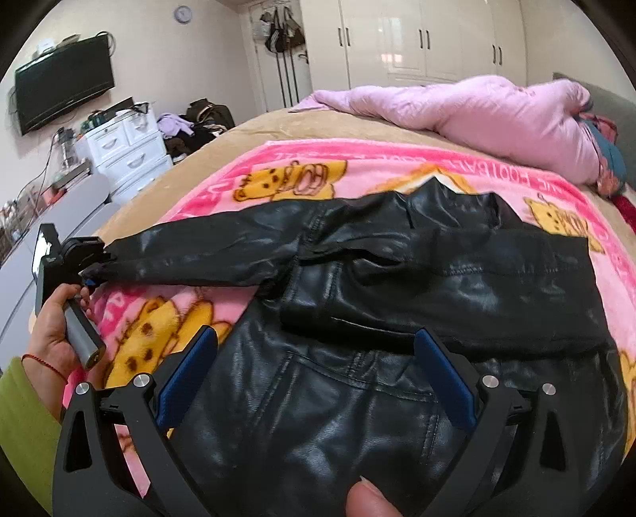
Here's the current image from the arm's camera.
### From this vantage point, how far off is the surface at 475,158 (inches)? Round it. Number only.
19

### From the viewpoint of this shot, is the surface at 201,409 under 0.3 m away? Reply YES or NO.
YES

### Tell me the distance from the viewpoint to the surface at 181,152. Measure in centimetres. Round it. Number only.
140

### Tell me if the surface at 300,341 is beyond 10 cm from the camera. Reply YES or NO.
YES

